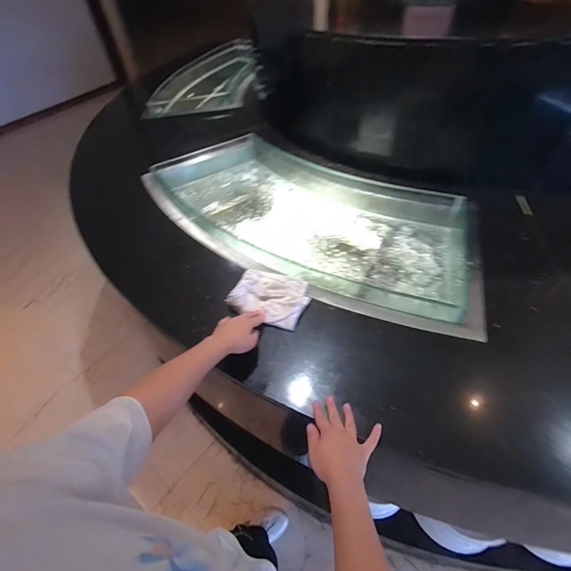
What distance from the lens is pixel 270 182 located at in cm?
122.9

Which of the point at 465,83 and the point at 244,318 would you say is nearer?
the point at 244,318

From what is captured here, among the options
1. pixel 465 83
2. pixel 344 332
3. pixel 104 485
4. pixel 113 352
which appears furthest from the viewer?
pixel 113 352

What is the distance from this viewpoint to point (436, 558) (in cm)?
114.8

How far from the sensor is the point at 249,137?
4.297ft

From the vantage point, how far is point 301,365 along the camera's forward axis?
635mm

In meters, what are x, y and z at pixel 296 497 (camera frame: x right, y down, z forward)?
(0.043, 0.825, 1.268)

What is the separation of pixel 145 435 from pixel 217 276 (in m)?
0.473

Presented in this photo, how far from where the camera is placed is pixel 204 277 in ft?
2.695

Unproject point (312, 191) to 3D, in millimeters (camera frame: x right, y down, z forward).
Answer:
(88, -317, 1154)

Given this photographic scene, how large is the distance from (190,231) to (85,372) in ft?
4.257

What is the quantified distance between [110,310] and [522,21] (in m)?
2.153

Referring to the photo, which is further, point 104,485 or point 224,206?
point 224,206

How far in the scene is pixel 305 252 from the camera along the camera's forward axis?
962 millimetres

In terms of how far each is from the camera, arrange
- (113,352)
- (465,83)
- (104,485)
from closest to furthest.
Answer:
(104,485) → (465,83) → (113,352)

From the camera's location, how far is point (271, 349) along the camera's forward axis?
66.2 cm

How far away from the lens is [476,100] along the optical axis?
90.4 cm

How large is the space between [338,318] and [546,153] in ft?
2.305

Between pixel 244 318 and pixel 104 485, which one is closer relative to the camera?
pixel 104 485

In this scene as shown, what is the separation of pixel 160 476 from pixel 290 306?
108.6cm

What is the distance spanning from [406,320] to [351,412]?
25.1 cm

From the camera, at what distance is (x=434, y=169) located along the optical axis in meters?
1.027

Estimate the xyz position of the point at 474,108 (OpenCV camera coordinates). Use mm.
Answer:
(488, -457, 912)
